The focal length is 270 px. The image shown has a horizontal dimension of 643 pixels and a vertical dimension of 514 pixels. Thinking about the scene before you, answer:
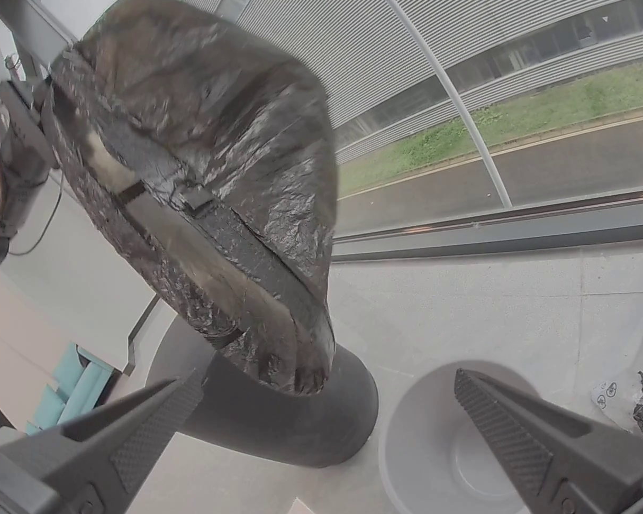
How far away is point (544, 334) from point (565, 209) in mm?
292

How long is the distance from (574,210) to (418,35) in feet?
1.668

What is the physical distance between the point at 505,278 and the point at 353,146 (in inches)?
20.01

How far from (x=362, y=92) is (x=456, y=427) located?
0.698 m

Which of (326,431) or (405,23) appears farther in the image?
(326,431)

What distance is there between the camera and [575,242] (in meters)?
0.475

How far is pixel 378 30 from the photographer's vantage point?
40.7 centimetres

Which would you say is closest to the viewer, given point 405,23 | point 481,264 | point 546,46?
point 546,46

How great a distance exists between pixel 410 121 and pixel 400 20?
0.220m

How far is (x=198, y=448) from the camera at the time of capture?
977 millimetres

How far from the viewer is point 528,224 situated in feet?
1.832

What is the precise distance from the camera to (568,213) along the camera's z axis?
49.0 cm

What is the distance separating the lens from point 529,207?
570mm

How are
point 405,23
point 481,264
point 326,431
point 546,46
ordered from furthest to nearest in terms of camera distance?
1. point 481,264
2. point 326,431
3. point 405,23
4. point 546,46

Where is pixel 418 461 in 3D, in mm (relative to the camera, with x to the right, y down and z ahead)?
(146, 313, 352)

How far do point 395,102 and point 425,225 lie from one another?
40.5 centimetres

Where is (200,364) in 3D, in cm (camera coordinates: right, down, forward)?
(-17.3, 15.5, 36.4)

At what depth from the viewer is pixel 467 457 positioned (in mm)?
412

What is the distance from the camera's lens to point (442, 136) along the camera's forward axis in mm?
539

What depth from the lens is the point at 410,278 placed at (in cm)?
80.4

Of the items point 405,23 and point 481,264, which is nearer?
point 405,23

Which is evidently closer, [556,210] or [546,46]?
[546,46]

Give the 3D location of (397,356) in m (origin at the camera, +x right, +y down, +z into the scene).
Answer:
(0.194, 0.257, 0.675)
